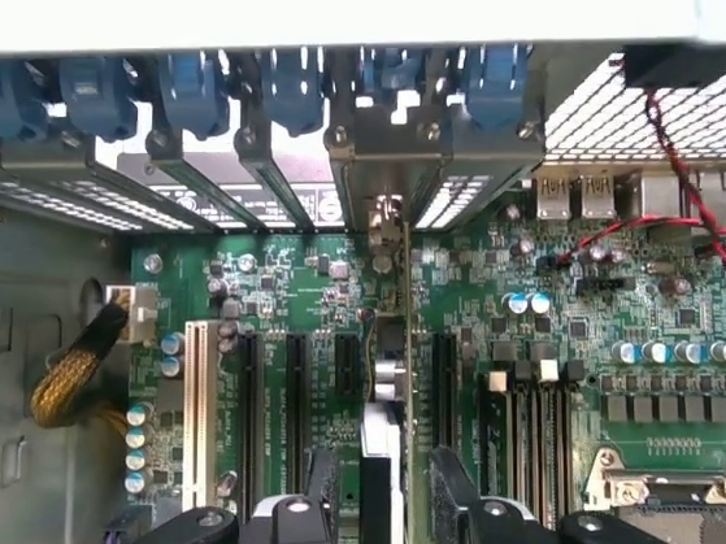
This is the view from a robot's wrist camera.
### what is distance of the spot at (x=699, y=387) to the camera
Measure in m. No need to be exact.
0.22 m.

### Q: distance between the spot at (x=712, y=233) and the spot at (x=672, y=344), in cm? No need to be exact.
13 cm.

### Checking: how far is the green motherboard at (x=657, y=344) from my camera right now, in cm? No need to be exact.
21 cm.

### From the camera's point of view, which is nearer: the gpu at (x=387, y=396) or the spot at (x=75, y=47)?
The spot at (x=75, y=47).

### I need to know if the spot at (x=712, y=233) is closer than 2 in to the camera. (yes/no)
No.

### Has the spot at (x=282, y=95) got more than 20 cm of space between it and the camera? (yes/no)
No.

